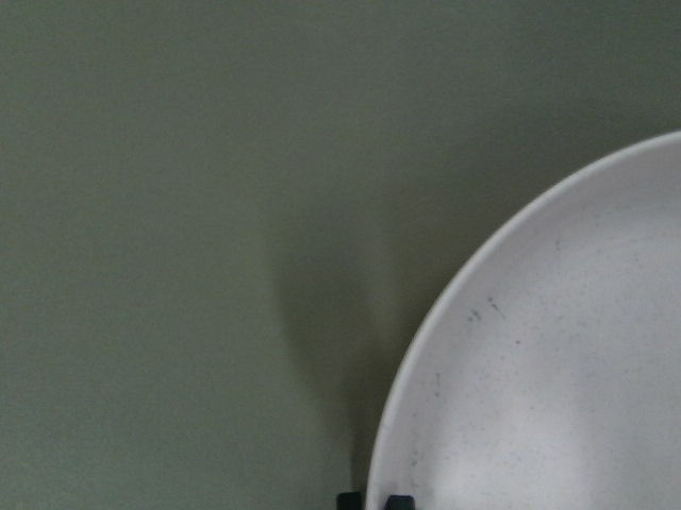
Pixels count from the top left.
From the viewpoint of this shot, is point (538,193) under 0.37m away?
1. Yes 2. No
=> 1. Yes
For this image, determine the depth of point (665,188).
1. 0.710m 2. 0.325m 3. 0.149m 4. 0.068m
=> 3. 0.149m
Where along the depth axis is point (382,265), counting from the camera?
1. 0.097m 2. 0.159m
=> 2. 0.159m
